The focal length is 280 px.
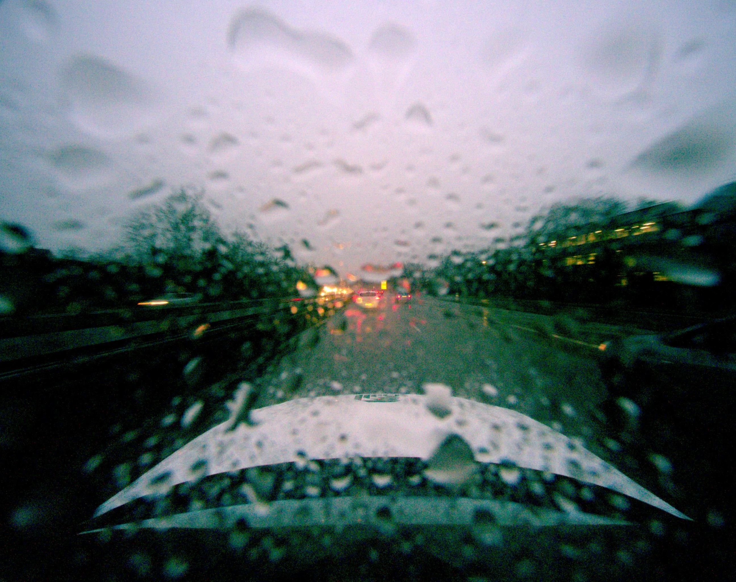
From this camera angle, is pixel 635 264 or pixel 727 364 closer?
pixel 727 364

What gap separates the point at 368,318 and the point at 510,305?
12.0 m

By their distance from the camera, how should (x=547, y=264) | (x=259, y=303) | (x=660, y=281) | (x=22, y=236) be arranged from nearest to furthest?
1. (x=259, y=303)
2. (x=660, y=281)
3. (x=547, y=264)
4. (x=22, y=236)

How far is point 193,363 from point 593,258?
32.5m

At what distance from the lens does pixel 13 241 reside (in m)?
49.8

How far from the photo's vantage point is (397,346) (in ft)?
24.3

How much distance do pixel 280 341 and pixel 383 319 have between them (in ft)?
38.4

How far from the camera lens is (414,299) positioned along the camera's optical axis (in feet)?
101

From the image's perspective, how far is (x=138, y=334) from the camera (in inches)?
184

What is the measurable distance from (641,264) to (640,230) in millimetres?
7492

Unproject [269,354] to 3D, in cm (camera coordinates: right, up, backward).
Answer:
(-249, -154, -660)

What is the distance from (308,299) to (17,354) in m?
12.5

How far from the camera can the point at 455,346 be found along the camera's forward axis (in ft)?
24.0

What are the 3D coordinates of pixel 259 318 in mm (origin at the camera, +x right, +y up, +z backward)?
(-3550, -913, -8644)

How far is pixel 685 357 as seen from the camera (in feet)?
9.08

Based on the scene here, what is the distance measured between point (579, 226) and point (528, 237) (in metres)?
6.48

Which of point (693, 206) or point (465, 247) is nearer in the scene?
point (465, 247)

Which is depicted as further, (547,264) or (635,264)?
(547,264)

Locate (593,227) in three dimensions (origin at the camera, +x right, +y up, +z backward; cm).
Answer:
(2075, 573, -2592)

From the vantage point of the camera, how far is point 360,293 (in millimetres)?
19325

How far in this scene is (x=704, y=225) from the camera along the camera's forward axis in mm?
24030

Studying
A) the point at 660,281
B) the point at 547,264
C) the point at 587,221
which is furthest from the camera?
the point at 547,264

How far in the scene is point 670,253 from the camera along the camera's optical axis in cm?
2144
